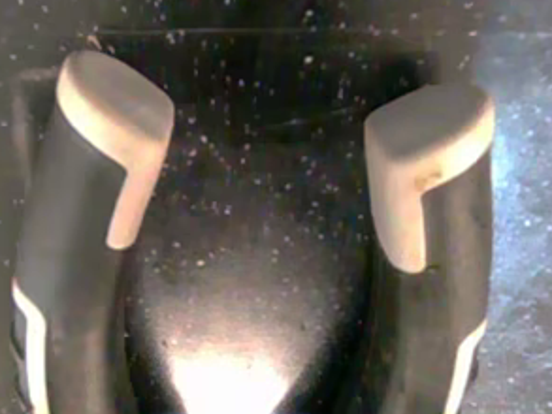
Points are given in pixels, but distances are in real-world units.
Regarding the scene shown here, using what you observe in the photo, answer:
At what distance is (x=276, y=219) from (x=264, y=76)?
0.018 metres

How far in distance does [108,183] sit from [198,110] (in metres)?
0.016

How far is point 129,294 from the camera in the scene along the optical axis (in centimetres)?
8.0

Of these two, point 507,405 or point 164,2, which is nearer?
point 164,2

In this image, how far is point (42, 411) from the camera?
0.226 ft

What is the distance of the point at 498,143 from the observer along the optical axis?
0.248ft

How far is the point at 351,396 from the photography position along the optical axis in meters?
0.083

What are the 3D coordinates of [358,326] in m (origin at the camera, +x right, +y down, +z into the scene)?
(0.011, 0.016, 0.085)

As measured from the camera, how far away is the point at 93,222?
62 millimetres

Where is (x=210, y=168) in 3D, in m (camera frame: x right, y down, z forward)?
(-0.008, -0.005, 0.074)

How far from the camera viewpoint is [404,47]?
0.070m

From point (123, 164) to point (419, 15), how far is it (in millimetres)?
36

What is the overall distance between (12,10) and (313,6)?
0.033 meters

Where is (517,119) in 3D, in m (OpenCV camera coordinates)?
(0.028, -0.010, 0.075)

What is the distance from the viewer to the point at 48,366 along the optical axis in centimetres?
6.6

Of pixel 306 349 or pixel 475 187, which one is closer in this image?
pixel 475 187

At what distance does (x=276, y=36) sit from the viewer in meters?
0.068

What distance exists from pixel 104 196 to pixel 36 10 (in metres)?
0.022

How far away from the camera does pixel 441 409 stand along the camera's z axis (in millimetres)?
72

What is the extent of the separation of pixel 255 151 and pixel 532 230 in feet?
0.123

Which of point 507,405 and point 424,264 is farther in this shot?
point 507,405
